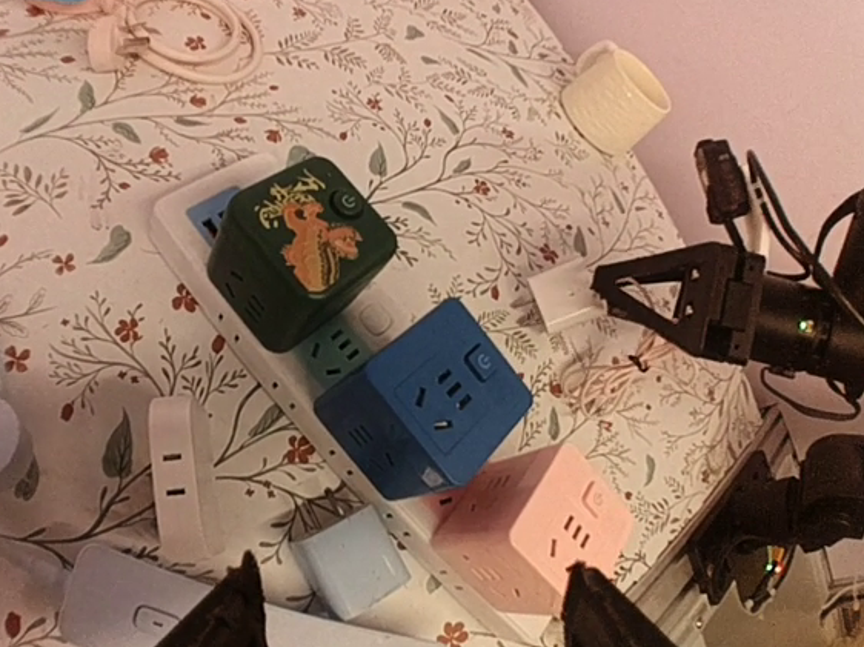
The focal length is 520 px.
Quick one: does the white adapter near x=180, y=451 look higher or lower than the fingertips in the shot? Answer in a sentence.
The white adapter near x=180, y=451 is higher in the shot.

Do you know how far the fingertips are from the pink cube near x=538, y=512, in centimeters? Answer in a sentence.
Right now, the pink cube near x=538, y=512 is 11.9 cm from the gripper tips.

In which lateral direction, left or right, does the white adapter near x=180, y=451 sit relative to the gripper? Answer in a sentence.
To grasp the white adapter near x=180, y=451, the jaws have to slide left.

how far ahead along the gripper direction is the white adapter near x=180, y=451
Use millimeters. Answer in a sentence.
The fingertips would draw level with the white adapter near x=180, y=451 after a forward move of 74 mm.

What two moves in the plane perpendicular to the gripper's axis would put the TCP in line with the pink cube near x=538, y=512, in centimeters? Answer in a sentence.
In the gripper's own frame, pointing the fingers straight at the pink cube near x=538, y=512 calls for a shift of 5.0 cm to the right and 6.6 cm down.

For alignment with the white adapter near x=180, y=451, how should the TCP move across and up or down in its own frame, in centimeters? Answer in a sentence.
In the gripper's own frame, pointing the fingers straight at the white adapter near x=180, y=451 calls for a shift of 8.4 cm to the left and 2.6 cm down.

